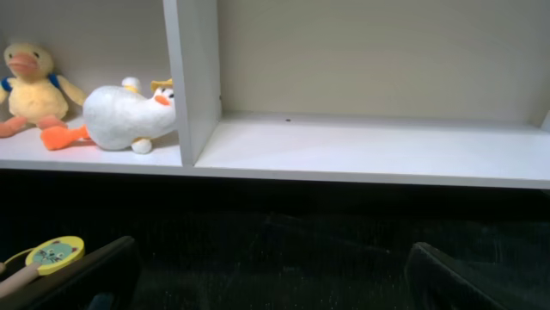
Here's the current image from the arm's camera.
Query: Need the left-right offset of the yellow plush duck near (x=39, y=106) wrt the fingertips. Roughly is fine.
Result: 32 cm to the left
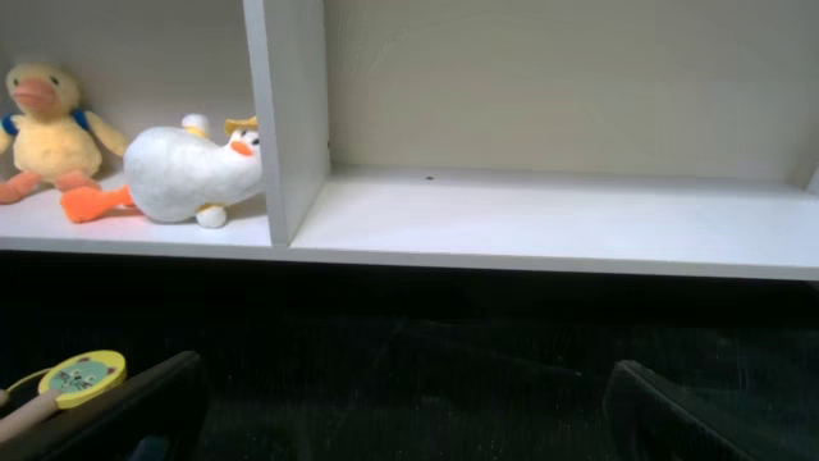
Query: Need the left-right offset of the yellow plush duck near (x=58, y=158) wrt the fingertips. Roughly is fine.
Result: 32 cm to the left
